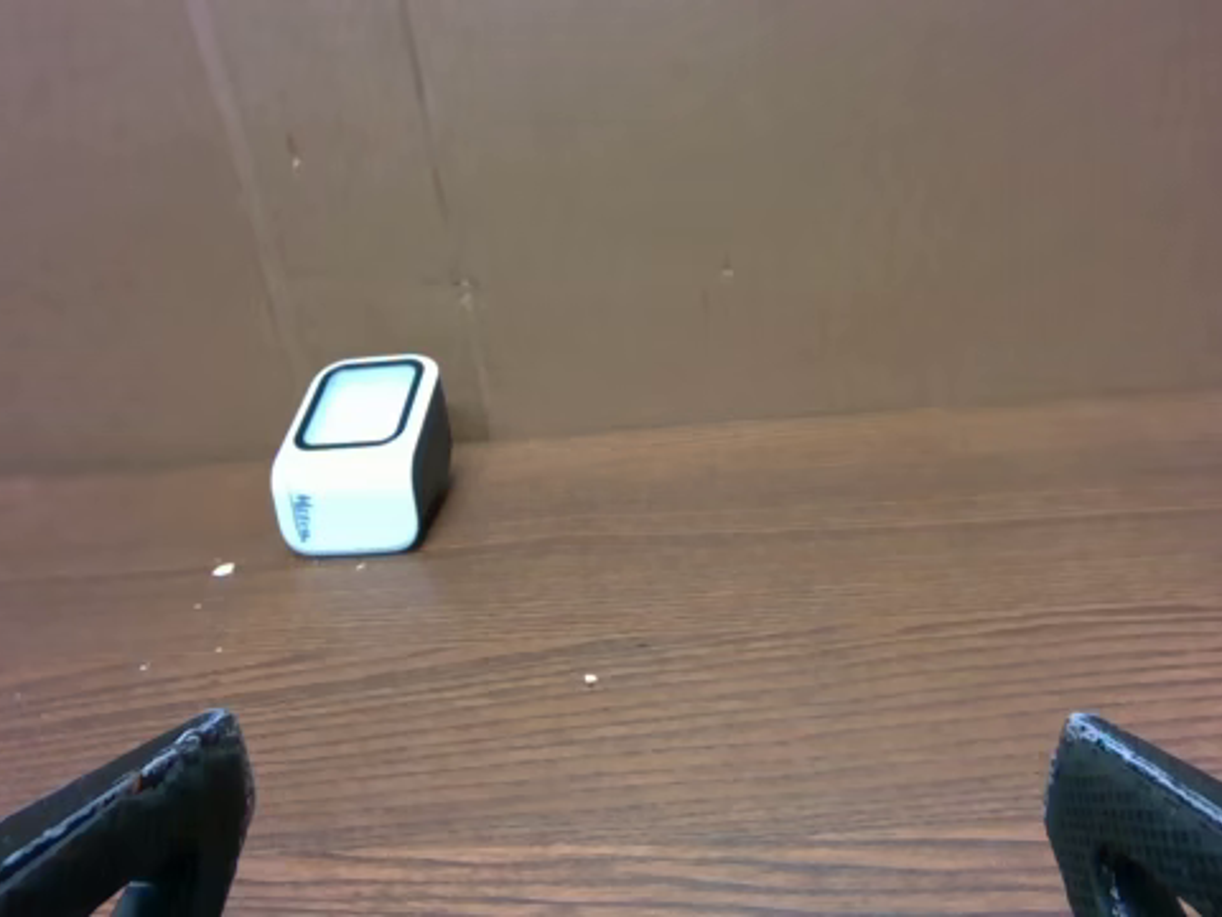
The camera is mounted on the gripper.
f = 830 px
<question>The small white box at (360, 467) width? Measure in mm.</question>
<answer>106 millimeters or so.</answer>
